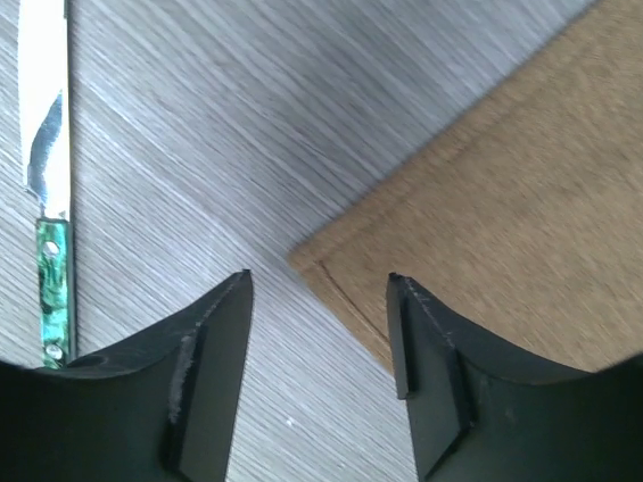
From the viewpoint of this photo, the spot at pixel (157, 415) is 0.069 m away.
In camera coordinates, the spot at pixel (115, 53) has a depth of 0.162 m.
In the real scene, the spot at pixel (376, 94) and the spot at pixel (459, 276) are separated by 0.080 m, point to point.
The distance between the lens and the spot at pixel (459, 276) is 0.183 m.
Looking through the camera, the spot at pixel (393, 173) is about 0.171 m away.
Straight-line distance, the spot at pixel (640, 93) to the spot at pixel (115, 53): 0.194 m.
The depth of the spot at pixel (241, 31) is 0.158 m.
